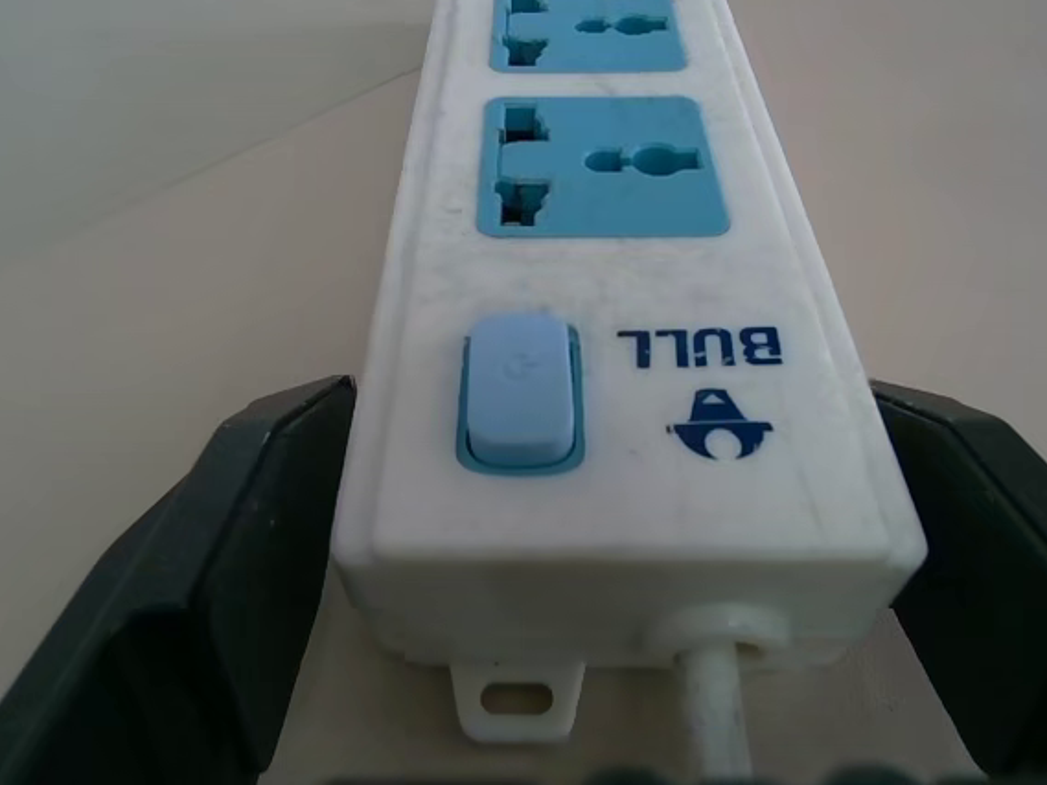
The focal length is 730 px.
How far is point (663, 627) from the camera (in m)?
0.068
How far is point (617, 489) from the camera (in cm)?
6.4
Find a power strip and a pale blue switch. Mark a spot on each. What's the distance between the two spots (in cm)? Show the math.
Power strip: pixel (622, 462), depth ≈ 6.6 cm
Pale blue switch: pixel (519, 407), depth ≈ 6.7 cm
Gap in the image plane ≈ 1.1 cm
Depth gap = 6.7 − 6.6 = 0.1 cm
Distance = √(gap in the image plane² + depth gap²) = √(1.1² + 0.1²) = 1.1 cm
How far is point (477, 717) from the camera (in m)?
0.082
